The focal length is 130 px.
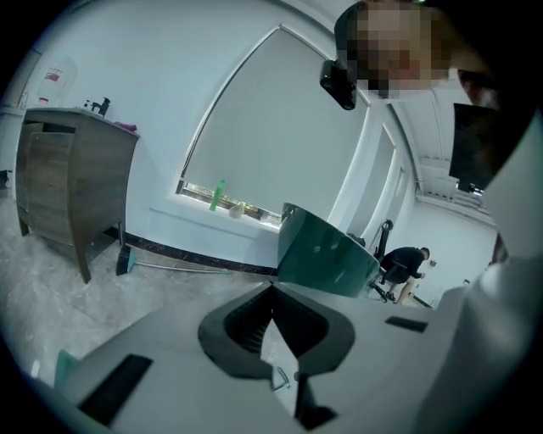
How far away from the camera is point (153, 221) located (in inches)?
27.95

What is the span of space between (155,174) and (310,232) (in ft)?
3.25

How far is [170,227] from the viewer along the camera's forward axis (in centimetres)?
76.8

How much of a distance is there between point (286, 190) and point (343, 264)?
0.87 m

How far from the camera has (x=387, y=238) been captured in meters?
1.65

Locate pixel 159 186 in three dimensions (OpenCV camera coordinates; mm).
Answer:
(-730, -215, 673)

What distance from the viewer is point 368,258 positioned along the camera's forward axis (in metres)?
0.45

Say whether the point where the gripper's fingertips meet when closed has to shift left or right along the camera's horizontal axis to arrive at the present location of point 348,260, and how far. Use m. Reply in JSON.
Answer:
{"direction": "right", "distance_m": 0.310}

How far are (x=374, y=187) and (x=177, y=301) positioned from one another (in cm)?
269.1

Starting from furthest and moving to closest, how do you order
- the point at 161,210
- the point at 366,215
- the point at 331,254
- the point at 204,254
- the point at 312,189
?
the point at 366,215, the point at 312,189, the point at 204,254, the point at 161,210, the point at 331,254

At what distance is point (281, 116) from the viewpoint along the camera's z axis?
963 mm

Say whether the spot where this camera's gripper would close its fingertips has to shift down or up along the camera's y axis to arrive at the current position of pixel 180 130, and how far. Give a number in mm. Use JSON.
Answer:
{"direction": "up", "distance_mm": 615}

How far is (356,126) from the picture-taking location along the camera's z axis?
50.54 inches

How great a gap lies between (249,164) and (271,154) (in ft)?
0.70

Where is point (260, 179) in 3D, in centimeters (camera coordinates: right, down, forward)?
(-9.6, -34.2, 107.9)

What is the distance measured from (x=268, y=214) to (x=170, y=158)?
0.92 metres

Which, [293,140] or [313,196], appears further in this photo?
[313,196]

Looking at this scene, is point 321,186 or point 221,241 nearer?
point 221,241

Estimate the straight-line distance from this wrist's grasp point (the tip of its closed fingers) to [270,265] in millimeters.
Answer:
1104

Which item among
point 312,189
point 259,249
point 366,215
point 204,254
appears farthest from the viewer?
point 366,215

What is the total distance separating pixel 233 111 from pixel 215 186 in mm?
630

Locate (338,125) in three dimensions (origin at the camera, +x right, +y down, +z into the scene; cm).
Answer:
(77.1, -108.2, 118.3)

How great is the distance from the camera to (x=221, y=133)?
2.793 feet

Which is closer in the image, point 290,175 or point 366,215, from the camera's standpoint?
point 290,175

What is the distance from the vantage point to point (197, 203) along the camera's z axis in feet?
3.07

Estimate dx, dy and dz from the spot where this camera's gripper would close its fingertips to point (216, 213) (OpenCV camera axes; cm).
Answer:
(-40.6, -9.3, 78.6)

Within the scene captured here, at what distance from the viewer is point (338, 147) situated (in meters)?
1.28
